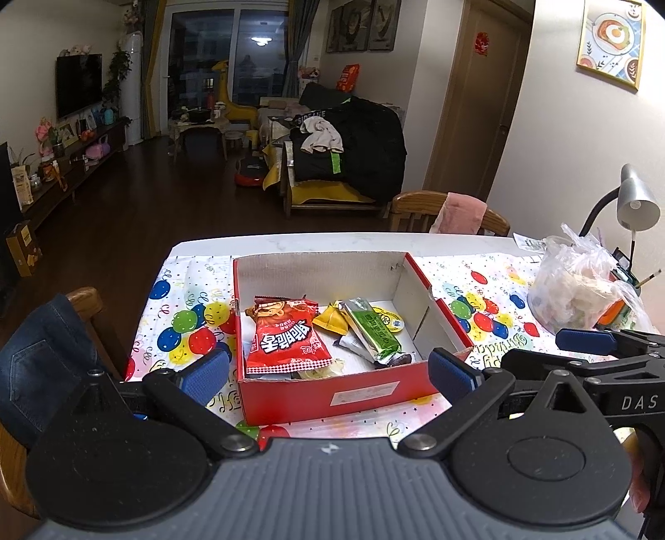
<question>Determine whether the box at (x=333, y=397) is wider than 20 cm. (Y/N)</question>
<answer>Y.</answer>
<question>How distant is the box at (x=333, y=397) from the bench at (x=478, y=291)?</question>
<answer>45.2 cm.</answer>
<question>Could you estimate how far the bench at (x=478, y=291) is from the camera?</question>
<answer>62.9 cm.</answer>
